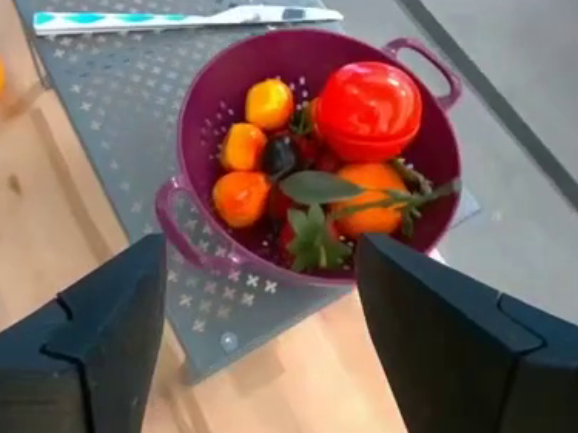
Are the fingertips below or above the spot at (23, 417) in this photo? Above.
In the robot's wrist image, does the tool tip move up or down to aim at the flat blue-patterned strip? up
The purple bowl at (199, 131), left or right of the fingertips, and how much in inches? left 1
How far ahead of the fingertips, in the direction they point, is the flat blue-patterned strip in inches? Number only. 11
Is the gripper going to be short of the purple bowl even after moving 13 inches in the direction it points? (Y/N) N.
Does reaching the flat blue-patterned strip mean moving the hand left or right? left
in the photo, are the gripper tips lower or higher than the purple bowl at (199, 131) Lower.
